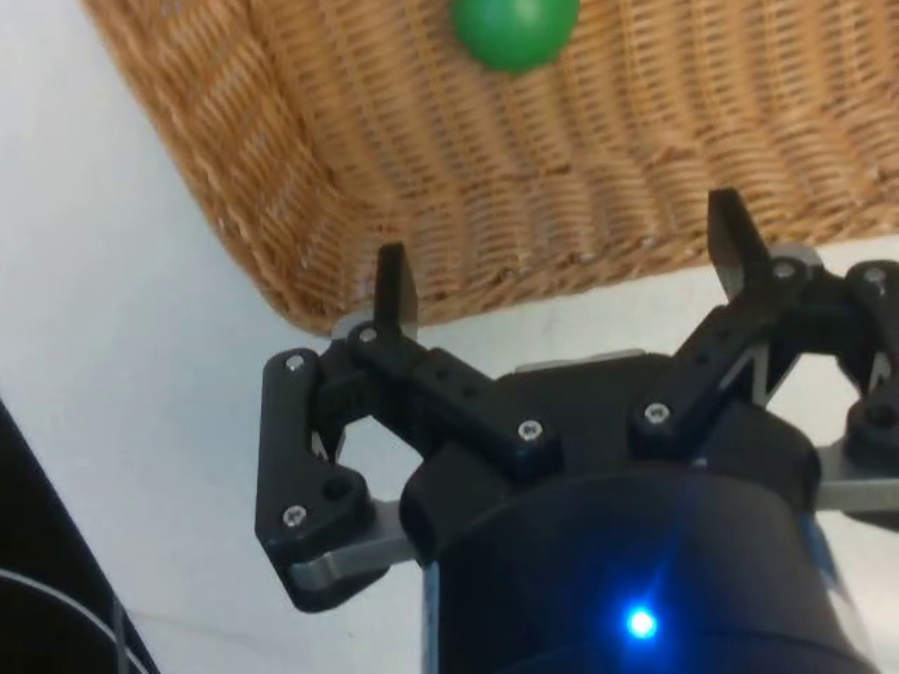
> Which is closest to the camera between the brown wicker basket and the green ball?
the green ball
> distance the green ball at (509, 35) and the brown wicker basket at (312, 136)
94mm
